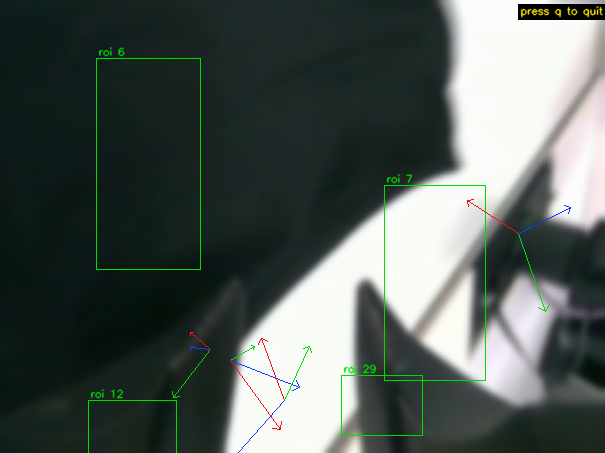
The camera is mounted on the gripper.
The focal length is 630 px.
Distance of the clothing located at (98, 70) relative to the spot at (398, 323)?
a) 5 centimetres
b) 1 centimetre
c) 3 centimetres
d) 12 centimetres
d) 12 centimetres
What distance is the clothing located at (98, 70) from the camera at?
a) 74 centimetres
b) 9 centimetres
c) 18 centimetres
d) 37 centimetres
c) 18 centimetres
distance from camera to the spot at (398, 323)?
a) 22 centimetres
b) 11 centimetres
b) 11 centimetres
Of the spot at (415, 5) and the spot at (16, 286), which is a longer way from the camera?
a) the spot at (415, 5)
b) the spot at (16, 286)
a) the spot at (415, 5)
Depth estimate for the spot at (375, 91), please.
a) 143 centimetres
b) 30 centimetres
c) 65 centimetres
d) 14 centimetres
b) 30 centimetres
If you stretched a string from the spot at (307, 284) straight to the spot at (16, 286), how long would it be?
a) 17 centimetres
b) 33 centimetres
a) 17 centimetres
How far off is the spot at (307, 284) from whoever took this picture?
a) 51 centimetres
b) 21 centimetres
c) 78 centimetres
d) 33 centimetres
d) 33 centimetres
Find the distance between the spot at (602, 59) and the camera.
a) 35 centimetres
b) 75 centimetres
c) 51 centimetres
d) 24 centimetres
b) 75 centimetres
